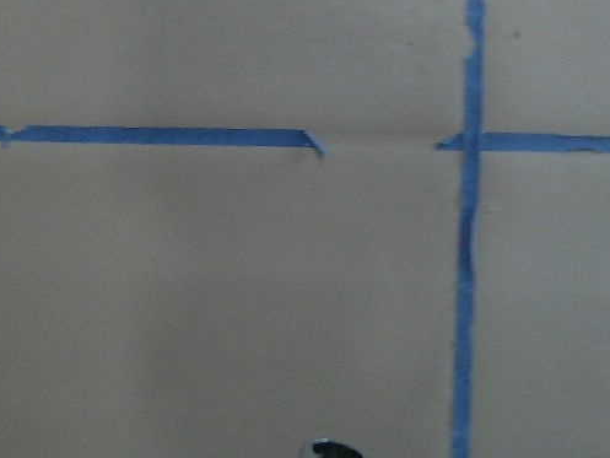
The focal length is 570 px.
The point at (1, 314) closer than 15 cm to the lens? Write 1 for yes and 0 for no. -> 0
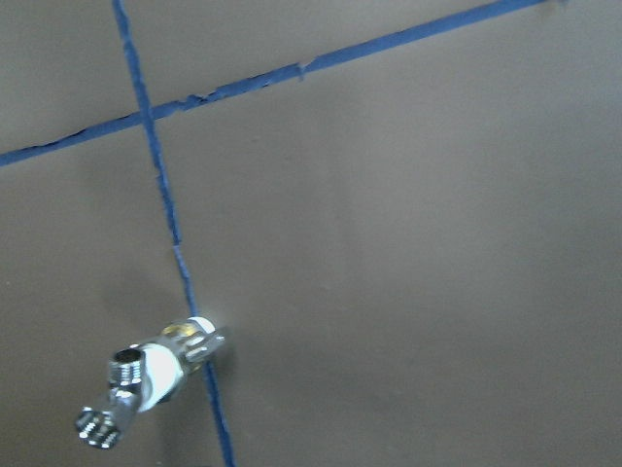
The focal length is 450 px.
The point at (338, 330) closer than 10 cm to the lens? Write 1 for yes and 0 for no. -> 0
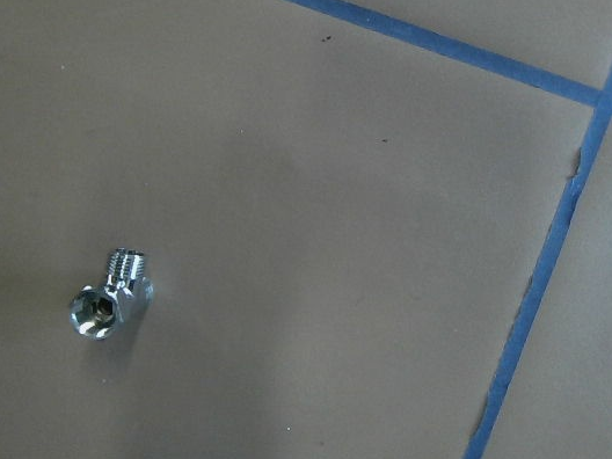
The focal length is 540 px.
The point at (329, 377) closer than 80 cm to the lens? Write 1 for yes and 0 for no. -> 1
